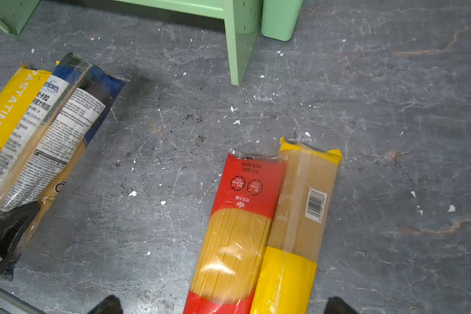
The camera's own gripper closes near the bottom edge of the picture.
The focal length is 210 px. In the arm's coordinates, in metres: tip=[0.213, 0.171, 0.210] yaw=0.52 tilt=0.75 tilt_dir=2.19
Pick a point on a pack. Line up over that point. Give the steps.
Pack: at (67, 119)
Going straight down, the gripper lands at: (240, 272)
Error right in the picture ≈ -0.204 m
Error up in the picture ≈ 0.165 m
Picture right, in the arm's axes = (cos(yaw), sin(yaw)) = (cos(0.52), sin(0.52)) = (0.868, 0.497)
Picture up, in the arm's axes = (-sin(yaw), cos(yaw)) = (-0.497, 0.868)
Move = error right · picture right + error up · picture up = -0.204 · (0.868, 0.497) + 0.165 · (-0.497, 0.868) = (-0.259, 0.042) m
Goal = tip + move = (0.213, 0.171) + (-0.259, 0.042) = (-0.046, 0.213) m
Distance to move = √((-0.259)² + 0.042²) = 0.262 m
Already lined up (within 0.02 m)? 0.262 ≥ 0.02, so no
